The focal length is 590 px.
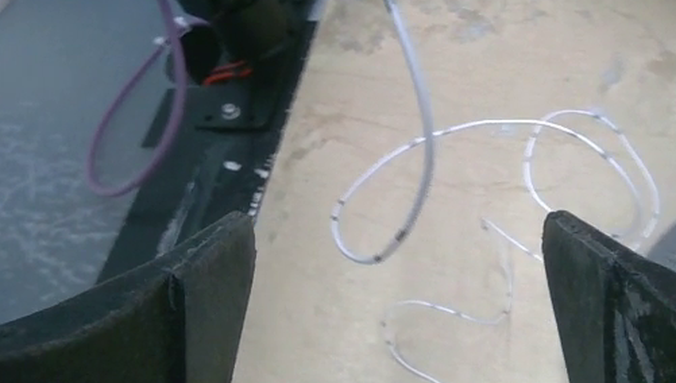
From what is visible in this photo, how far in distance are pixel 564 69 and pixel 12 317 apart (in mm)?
458

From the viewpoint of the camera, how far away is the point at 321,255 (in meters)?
0.419

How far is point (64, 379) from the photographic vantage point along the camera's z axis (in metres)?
0.072

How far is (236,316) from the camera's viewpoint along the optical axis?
0.136 m

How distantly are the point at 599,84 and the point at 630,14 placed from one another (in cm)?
7.7

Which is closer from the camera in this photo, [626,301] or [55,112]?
[626,301]

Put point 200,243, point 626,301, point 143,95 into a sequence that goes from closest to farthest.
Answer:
point 626,301 → point 200,243 → point 143,95

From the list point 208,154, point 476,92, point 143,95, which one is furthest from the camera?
point 143,95

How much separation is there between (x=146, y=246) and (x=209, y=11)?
0.187 m

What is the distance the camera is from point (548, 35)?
45.7cm

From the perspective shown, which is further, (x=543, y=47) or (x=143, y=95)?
(x=143, y=95)

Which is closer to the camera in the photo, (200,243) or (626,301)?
(626,301)

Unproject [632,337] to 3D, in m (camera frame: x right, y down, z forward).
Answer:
(0.047, 0.024, 0.090)

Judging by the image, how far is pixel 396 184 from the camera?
0.430 meters

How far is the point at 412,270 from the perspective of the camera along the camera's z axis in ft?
1.279

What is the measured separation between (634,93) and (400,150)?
178 millimetres

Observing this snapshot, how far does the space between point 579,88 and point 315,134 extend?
0.691 feet

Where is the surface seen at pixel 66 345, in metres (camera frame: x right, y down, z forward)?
(-0.031, 0.018, 0.073)

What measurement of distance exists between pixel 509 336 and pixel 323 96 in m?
0.255

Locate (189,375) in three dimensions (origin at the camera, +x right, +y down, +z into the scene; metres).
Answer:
(-0.026, 0.033, 0.109)

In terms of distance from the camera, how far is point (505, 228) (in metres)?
0.383

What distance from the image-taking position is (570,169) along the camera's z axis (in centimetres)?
39.0

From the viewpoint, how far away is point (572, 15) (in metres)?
0.460
